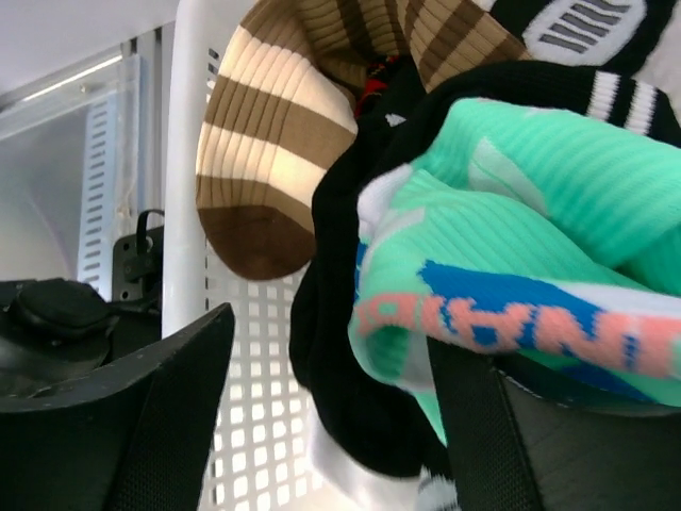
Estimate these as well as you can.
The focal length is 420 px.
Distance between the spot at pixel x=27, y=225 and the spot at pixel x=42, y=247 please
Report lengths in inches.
1.5 inches
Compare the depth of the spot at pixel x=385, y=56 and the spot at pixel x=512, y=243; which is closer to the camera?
the spot at pixel x=512, y=243
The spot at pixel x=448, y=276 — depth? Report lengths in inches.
4.2 inches
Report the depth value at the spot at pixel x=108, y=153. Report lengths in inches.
15.0 inches
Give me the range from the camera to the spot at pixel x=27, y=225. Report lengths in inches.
15.8 inches
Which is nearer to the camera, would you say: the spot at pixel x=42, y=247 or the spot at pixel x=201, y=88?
the spot at pixel x=201, y=88
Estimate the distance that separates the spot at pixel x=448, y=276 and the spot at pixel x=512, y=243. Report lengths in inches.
1.2 inches
